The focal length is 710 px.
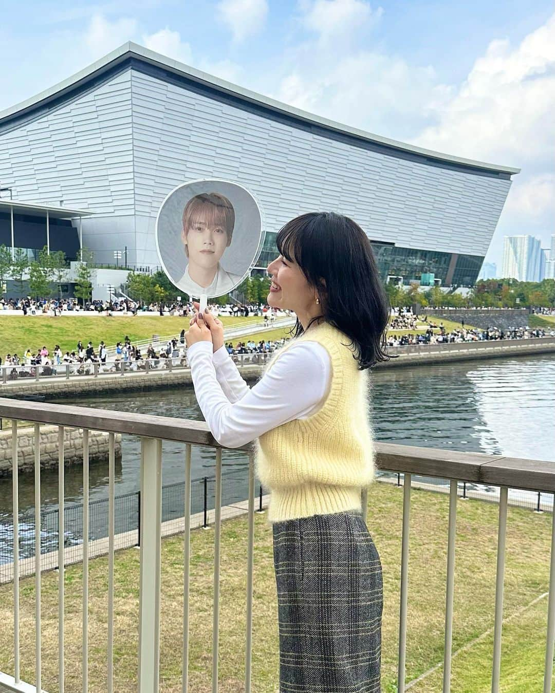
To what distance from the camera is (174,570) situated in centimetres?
770

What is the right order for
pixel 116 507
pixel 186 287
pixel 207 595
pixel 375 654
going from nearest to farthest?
pixel 375 654 < pixel 186 287 < pixel 207 595 < pixel 116 507

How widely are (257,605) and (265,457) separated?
19.5 ft

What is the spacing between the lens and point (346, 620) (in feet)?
5.30

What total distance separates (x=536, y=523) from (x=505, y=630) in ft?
13.7

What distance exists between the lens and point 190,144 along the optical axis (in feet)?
238

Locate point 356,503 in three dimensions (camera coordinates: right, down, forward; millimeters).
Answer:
(188, 372, 1678)

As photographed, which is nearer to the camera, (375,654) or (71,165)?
(375,654)

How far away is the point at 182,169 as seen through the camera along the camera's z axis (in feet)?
238

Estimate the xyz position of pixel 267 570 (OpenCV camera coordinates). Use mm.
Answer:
(-115, 2571, 8117)

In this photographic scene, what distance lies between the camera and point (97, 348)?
40844 mm

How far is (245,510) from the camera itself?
10.0 meters

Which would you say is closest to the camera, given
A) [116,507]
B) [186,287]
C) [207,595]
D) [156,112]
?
[186,287]

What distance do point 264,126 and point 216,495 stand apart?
81170mm

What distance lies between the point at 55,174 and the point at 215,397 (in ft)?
261

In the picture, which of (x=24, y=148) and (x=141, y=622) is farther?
(x=24, y=148)

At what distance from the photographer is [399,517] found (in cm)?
1062

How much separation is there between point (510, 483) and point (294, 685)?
0.70 meters

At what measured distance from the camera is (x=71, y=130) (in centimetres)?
7362

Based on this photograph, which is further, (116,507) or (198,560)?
(116,507)

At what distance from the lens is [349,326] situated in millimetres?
1643

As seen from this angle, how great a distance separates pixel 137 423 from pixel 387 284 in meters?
76.1

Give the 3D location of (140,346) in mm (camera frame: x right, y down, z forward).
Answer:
(-8273, 0, 42562)
